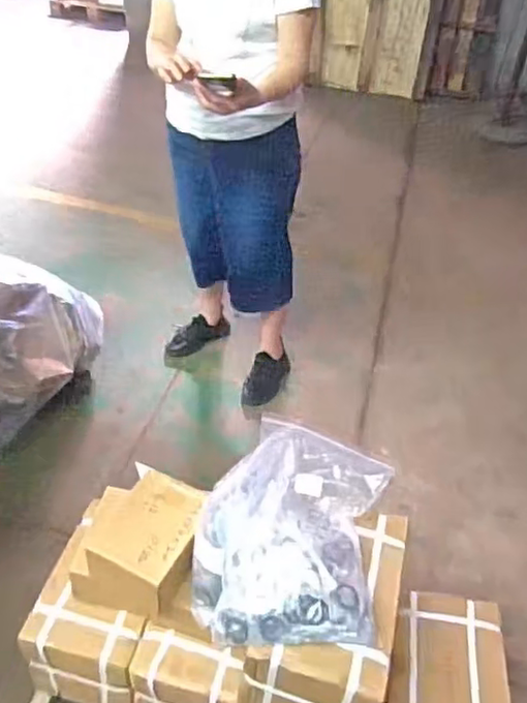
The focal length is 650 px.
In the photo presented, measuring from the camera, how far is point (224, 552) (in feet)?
3.322

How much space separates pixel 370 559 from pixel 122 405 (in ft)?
3.656

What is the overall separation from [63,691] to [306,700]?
0.528 meters

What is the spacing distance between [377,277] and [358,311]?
15.6 centimetres

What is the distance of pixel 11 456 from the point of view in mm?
1724

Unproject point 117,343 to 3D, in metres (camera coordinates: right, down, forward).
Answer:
(-0.459, -0.024, 2.043)

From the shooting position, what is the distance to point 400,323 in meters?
2.695

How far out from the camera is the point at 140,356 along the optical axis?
6.803 ft

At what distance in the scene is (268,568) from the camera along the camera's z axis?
983 mm

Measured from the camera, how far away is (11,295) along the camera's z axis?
5.522ft

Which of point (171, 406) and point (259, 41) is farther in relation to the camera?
point (171, 406)

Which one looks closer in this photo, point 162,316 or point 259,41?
point 259,41

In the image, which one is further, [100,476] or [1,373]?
[100,476]

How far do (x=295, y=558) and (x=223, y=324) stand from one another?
1.280 m

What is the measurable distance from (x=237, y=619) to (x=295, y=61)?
117.9cm

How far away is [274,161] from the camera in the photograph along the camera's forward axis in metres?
1.662

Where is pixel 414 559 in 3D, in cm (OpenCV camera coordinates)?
(39.0, 53.6, 170.3)

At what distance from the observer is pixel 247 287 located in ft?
6.107

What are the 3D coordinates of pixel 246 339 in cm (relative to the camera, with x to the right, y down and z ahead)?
(-5.6, -3.9, 215.2)

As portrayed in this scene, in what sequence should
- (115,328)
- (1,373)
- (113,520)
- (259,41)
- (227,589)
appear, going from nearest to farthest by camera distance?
(227,589) < (113,520) < (259,41) < (1,373) < (115,328)

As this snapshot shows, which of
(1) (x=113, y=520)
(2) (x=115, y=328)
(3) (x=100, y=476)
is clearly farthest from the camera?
(2) (x=115, y=328)

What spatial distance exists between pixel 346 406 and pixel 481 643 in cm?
100.4

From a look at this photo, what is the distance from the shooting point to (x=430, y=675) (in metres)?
1.137
